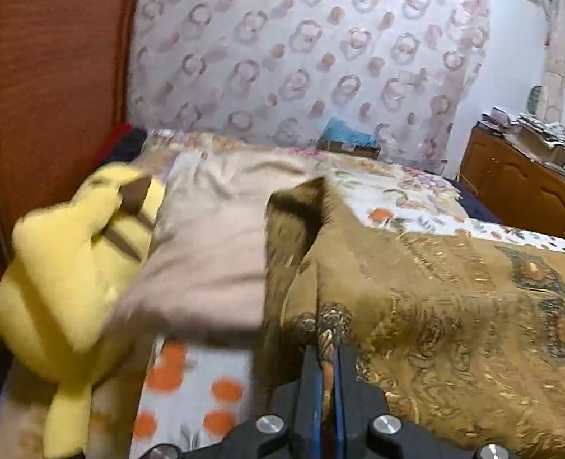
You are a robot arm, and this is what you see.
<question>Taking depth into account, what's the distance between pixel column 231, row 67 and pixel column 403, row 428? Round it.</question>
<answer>7 ft</answer>
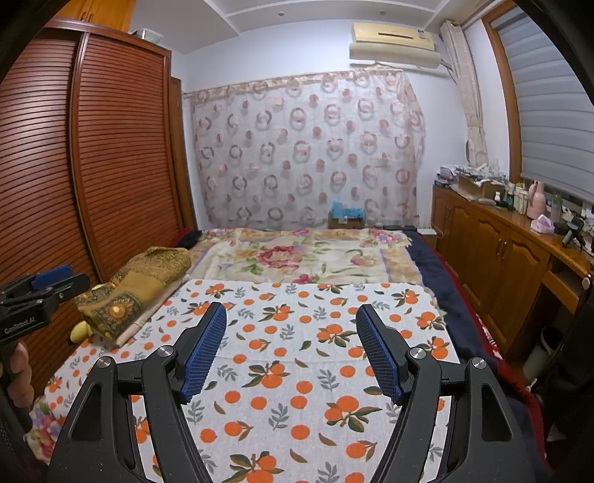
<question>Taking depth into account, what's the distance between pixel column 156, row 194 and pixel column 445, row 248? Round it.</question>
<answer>8 ft</answer>
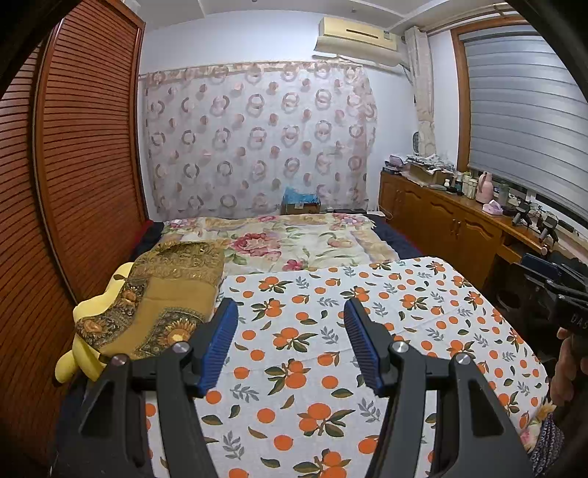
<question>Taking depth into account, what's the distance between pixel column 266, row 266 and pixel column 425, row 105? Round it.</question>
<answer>7 ft</answer>
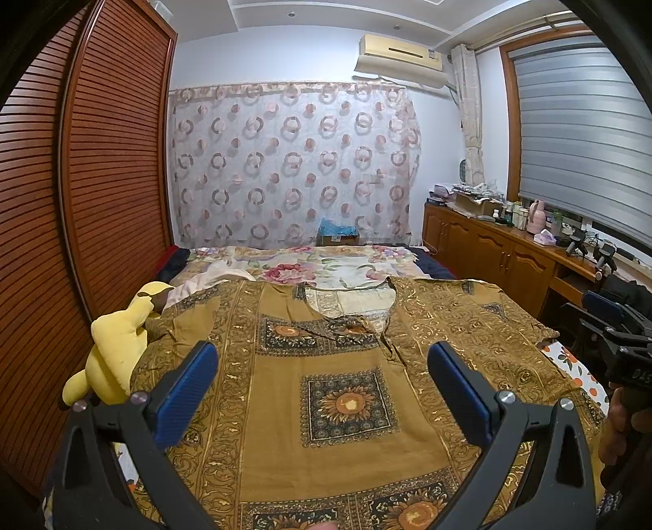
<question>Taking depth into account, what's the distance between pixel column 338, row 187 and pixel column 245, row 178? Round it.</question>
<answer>3 ft</answer>
